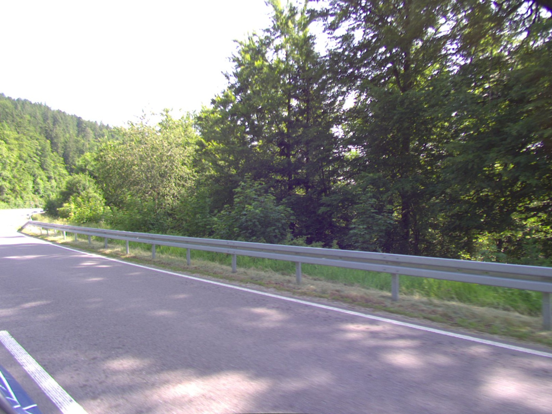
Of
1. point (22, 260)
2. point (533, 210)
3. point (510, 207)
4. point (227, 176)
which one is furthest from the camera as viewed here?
point (227, 176)

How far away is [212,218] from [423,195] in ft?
33.6

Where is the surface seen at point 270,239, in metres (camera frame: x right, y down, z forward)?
(-0.18, 1.10, 12.04)

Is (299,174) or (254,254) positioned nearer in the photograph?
(254,254)

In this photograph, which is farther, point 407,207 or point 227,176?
point 227,176

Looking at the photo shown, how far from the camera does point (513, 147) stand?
1136 centimetres

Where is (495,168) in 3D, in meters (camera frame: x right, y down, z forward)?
(7.85, -1.33, 12.36)

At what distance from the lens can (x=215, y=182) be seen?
2831cm

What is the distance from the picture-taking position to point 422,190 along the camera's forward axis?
606 inches

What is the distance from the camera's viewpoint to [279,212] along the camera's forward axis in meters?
12.2

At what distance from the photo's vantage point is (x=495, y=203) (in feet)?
45.1

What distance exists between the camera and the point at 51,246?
611 inches

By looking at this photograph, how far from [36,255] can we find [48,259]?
5.51ft

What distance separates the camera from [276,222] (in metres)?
13.0

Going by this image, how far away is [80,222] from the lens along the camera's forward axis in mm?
25137

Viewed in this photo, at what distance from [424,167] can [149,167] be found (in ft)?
91.8

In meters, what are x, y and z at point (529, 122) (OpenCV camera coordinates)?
(9.42, -3.05, 12.85)

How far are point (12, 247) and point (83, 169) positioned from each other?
6399 cm

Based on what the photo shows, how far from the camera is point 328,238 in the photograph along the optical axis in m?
24.7

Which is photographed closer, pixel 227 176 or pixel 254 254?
pixel 254 254

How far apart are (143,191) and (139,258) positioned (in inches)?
1028

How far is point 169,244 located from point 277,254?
427 cm

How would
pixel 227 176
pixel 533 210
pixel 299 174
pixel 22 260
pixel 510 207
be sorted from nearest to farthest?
pixel 22 260 → pixel 533 210 → pixel 510 207 → pixel 299 174 → pixel 227 176
